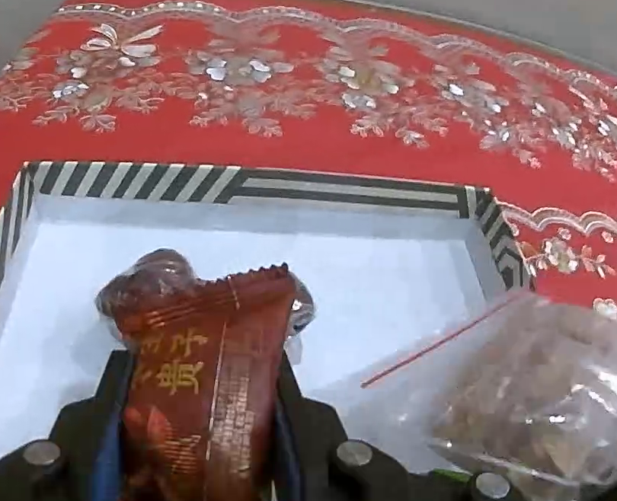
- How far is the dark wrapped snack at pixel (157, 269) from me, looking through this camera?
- Around 5.8 in
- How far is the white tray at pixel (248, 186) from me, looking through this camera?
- Around 8.0 in
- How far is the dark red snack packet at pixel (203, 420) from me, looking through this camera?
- Around 3.6 in
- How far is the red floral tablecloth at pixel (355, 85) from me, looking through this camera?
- Around 13.6 in
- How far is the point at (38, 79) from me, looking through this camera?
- Around 11.2 in
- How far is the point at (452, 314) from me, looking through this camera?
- Around 8.4 in
